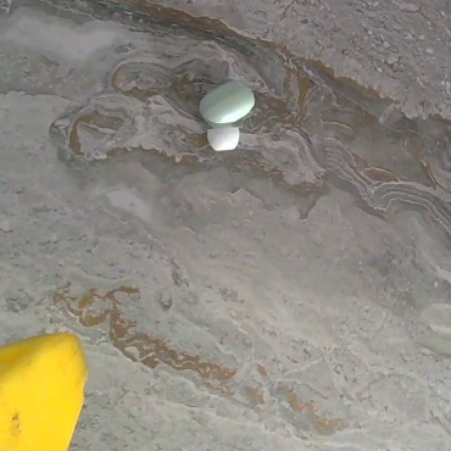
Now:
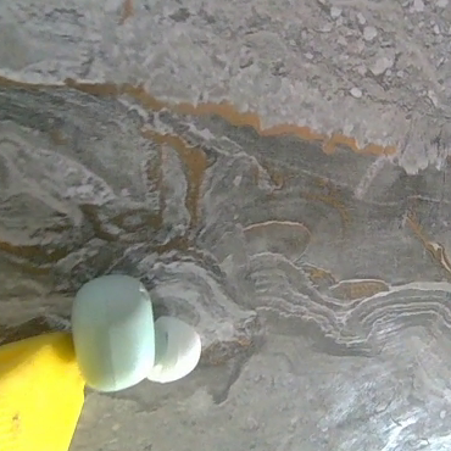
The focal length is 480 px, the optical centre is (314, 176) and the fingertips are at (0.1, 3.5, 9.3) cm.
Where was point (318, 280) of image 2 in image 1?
[359, 163]
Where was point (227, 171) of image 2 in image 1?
[317, 92]
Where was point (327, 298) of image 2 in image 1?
[363, 174]
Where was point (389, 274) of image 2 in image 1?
[398, 172]
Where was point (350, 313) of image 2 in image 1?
[376, 189]
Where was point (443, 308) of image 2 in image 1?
[431, 205]
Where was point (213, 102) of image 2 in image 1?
[314, 60]
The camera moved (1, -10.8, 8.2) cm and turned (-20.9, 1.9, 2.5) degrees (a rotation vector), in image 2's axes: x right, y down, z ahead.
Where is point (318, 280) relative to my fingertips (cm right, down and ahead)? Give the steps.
Match in image 1: (359, 163)
Lens distortion: small
With the camera's turn undone = (359, 163) rotated by (20.9, -1.9, -2.5) degrees = (341, -24)
Shift in y = -24 − 280 = -304 px
Pixels from centre = -24 − 176 = -200 px
Depth = (focal length × move down − pixels from centre × move ahead) ÷ shift = (480 × (-10.8) − (-200) × 8.2) ÷ (-304) = (-5184 − (-1640)) ÷ (-304) = -3544 ÷ (-304) = 11.7 cm
Right of the camera = (x − centre x) × depth ÷ focal length = (318 − 314) × 11.7 ÷ 480 = 0.1 cm
Down from the camera = (y − centre y) × depth ÷ focal length = (280 − 176) × 11.7 ÷ 480 = 2.5 cm
Offset = (right, down, depth) − fingertips = (0.1, 2.5, 11.7) − (0.1, 3.5, 9.3) = (0.0, -1.0, 2.4) cm
Would closing now pinch that exact spot? no
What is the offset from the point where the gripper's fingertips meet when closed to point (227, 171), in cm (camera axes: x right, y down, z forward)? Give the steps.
Match in image 1: (317, 92)
Lens distortion: small
With the camera's turn undone = (317, 92) rotated by (20.9, -1.9, -2.5) degrees = (292, -110)
Shift in y = -110 − 171 = -281 px
Pixels from centre = -110 − 176 = -286 px
Depth = (focal length × move down − pixels from centre × move ahead) ÷ shift = (480 × (-10.8) − (-286) × 8.2) ÷ (-281) = (-5184 − (-2345.2)) ÷ (-281) = -2838.8 ÷ (-281) = 10.1 cm
Right of the camera = (x − centre x) × depth ÷ focal length = (227 − 314) × 10.1 ÷ 480 = -1.8 cm
Down from the camera = (y − centre y) × depth ÷ focal length = (171 − 176) × 10.1 ÷ 480 = -0.1 cm
Offset = (right, down, depth) − fingertips = (-1.8, -0.1, 10.1) − (0.1, 3.5, 9.3) = (-1.9, -3.6, 0.8) cm
Would closing now pinch that exact spot? no
